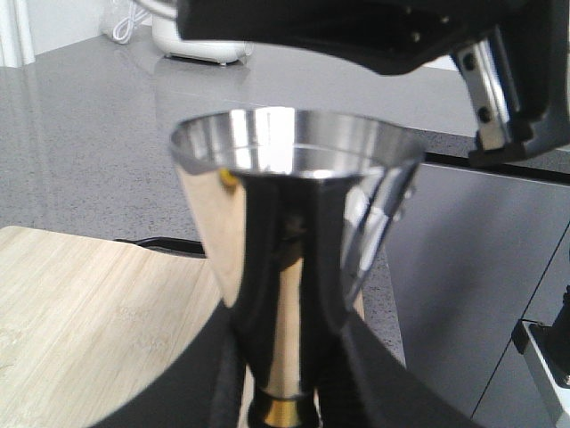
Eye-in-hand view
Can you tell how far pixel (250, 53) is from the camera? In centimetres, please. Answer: 102.9 centimetres
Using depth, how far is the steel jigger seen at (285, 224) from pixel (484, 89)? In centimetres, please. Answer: 8.2 centimetres
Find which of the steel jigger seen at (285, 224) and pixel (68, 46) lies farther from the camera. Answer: pixel (68, 46)
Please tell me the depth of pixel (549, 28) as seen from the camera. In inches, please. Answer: 4.3 inches
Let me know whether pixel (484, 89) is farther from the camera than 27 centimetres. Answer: no
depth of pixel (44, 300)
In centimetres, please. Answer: 27.9 centimetres
